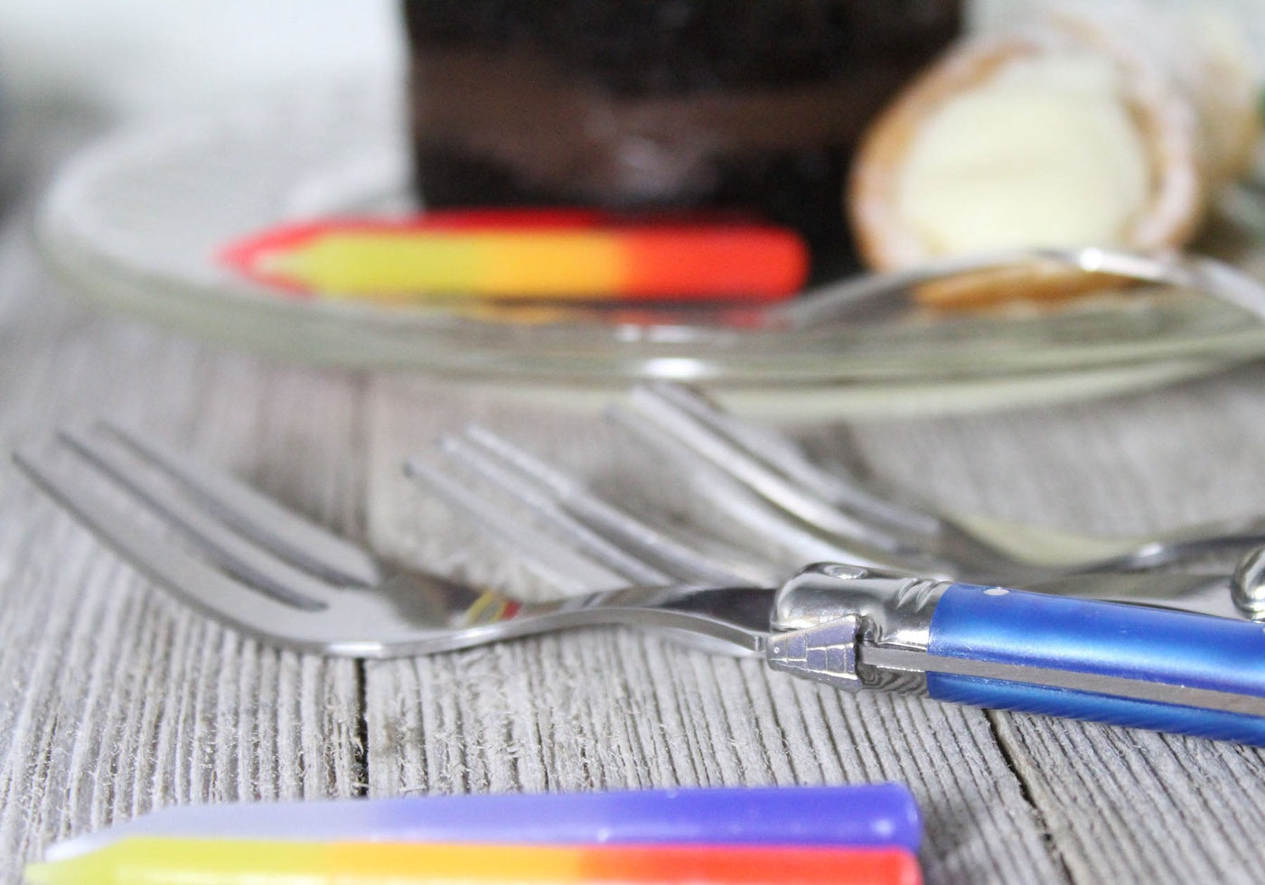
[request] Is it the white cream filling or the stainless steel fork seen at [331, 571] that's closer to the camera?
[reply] stainless steel fork
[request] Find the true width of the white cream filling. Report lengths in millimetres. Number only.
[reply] 23
